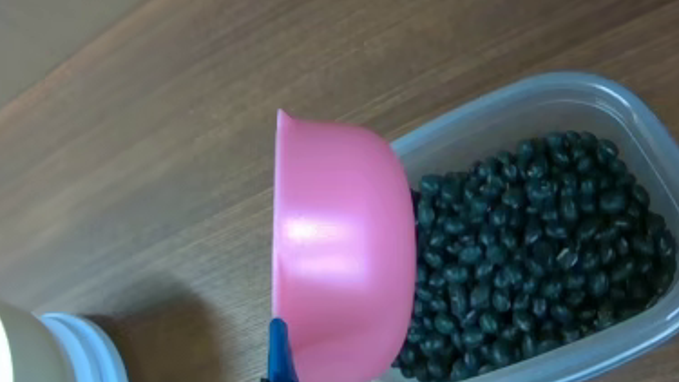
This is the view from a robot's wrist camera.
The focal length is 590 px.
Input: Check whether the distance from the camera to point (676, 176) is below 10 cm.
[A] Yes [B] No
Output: [B]
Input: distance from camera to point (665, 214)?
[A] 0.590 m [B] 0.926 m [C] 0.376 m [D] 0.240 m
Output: [D]
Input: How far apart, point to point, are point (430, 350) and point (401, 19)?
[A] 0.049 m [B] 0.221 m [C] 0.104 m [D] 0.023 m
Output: [B]
